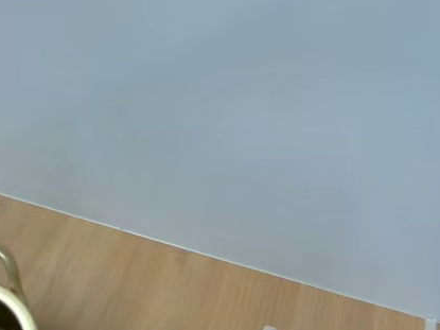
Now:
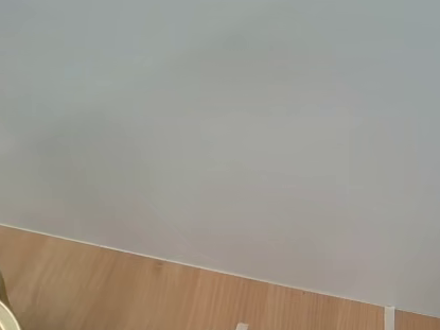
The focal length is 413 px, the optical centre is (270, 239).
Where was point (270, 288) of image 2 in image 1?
[302, 288]
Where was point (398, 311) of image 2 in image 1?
[439, 324]
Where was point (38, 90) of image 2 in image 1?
[61, 60]
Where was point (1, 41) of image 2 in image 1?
[21, 1]
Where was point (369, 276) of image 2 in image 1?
[413, 285]
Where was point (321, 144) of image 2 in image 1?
[380, 140]
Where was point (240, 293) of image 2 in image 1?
[268, 292]
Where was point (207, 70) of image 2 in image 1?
[255, 46]
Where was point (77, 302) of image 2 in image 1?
[96, 290]
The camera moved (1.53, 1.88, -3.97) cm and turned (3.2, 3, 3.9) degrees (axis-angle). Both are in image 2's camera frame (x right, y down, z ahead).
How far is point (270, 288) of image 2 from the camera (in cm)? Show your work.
Same point in image 1: (302, 288)
Lens distortion: small
Corrected for the turn = (302, 288) rotated by (-3.2, -3, -3.9) degrees = (285, 310)
Shift in y = 310 - 288 = 22 px
Pixels from centre = 310 - 239 = 71 px
Depth = (focal length * move down - pixels from centre * move ahead) / shift = (413 * 1.88 - 71 * (-3.97)) / 22 = (776.44 - (-281.87)) / 22 = 1058.31 / 22 = 48.1 cm
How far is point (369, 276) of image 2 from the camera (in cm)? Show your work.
Same point in image 1: (413, 285)
Lens distortion: small
Corrected for the turn = (413, 285) rotated by (-3.2, -3, -3.9) degrees = (394, 298)
Shift in x = 394 - 369 = 25 px
Pixels from centre = 394 - 270 = 124 px
Depth = (focal length * move right - pixels from centre * move ahead) / shift = (413 * 1.53 - 124 * (-3.97)) / 25 = (631.89 - (-492.28)) / 25 = 1124.17 / 25 = 45.0 cm
